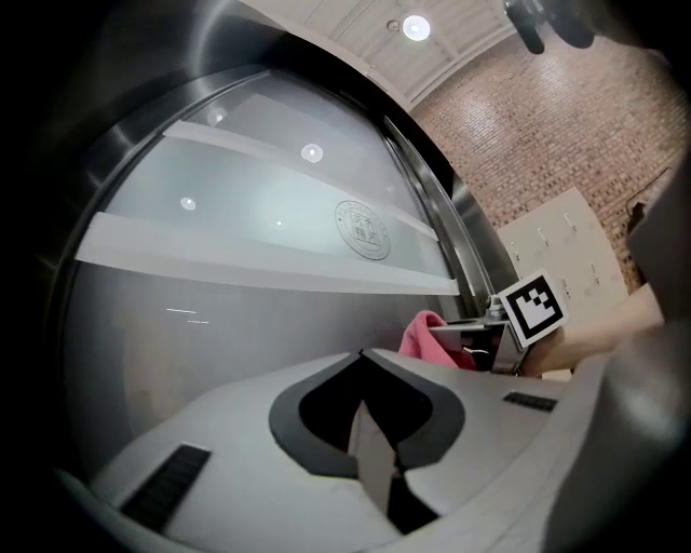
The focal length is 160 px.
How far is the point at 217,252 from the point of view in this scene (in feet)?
0.410

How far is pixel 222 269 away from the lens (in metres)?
0.125

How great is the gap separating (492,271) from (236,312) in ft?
5.077

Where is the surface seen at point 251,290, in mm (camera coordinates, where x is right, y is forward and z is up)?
(-95, 138, -16)

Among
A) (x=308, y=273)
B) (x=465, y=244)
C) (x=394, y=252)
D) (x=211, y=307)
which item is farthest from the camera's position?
(x=465, y=244)

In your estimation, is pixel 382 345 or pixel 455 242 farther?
pixel 455 242

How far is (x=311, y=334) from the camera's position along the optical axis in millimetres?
163

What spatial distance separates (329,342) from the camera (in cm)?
17.2

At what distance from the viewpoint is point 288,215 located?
0.617ft

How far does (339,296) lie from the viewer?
20.0cm

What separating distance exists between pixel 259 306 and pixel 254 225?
8.7 cm

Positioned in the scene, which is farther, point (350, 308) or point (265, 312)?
point (350, 308)

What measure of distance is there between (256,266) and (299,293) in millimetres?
53

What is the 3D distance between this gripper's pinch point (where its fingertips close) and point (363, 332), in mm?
96

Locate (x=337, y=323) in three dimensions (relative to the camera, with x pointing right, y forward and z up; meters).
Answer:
(-0.017, 0.186, -0.059)

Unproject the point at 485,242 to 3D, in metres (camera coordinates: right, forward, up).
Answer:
(1.129, 1.145, 0.262)

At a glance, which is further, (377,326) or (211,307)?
(377,326)

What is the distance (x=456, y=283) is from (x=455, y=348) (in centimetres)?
32.5

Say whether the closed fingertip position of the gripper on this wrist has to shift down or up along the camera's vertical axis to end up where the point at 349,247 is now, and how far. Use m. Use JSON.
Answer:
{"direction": "up", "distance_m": 0.090}

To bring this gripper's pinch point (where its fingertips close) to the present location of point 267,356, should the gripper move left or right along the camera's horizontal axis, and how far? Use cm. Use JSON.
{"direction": "left", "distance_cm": 8.6}

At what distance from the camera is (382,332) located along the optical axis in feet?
0.730

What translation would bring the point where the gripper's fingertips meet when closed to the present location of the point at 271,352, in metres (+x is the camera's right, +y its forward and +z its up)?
(-0.083, 0.023, -0.020)

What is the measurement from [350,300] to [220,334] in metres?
0.146

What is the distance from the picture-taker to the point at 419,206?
534 millimetres

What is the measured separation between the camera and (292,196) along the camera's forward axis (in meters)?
0.201

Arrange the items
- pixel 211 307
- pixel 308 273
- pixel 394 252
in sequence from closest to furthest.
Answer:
pixel 211 307
pixel 308 273
pixel 394 252

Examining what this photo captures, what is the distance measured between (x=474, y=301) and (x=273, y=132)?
60.3 cm
